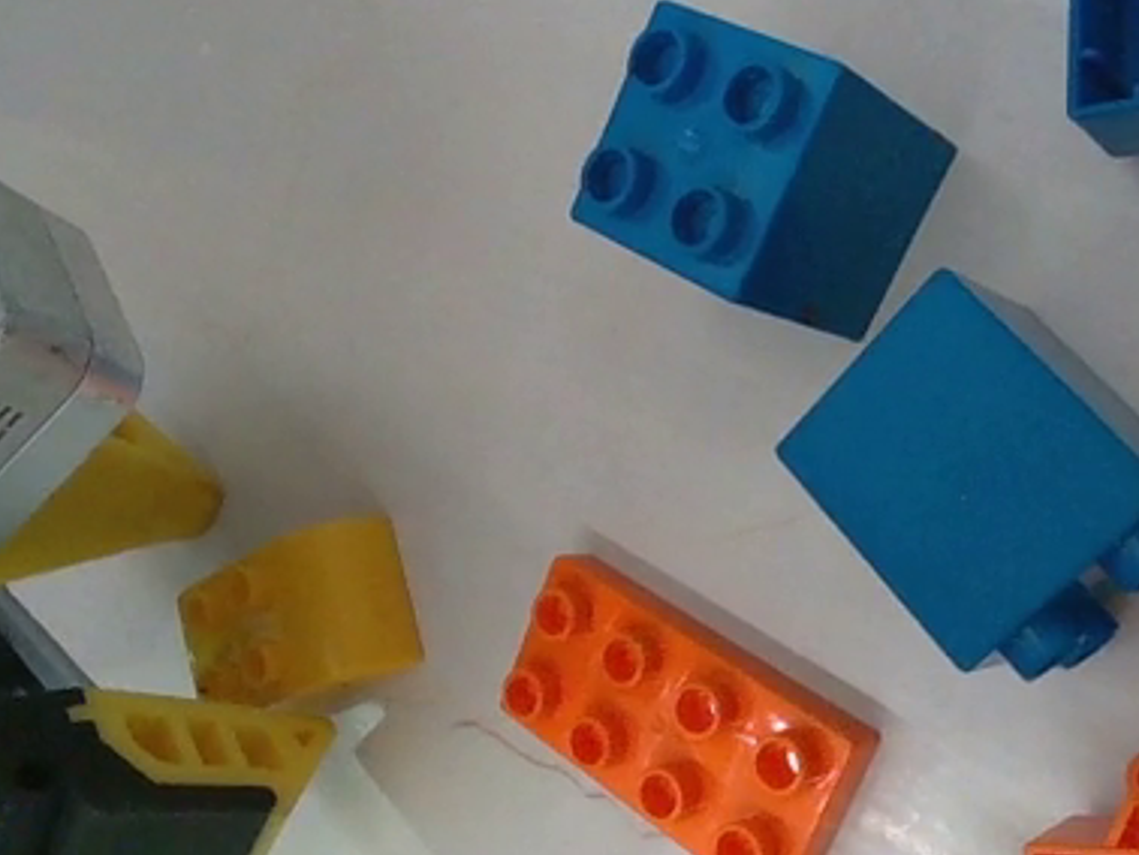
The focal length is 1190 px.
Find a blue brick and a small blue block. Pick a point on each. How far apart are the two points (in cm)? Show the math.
Blue brick: pixel (751, 167), depth ≈ 15.0 cm
Small blue block: pixel (980, 468), depth ≈ 13.9 cm
Gap in the image plane ≈ 4.7 cm
Depth gap = 15.0 - 13.9 = 1.1 cm
Total distance = √(gap in the image plane² + depth gap²) = √(4.7² + 1.1²) = 4.8 cm
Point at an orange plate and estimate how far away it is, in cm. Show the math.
Location: (679, 724)
Edges: (630, 806), (731, 642)
Size in pixels = √((731 - 630)² + (806 - 642)²) = 193 px
True size ≈ 3.1 cm
Distance = focal length · true size / size in pixels = 1190 · 3.1 / 193 = 19.1 cm
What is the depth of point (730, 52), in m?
0.152
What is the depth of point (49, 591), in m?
0.330
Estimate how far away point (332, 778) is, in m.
0.259
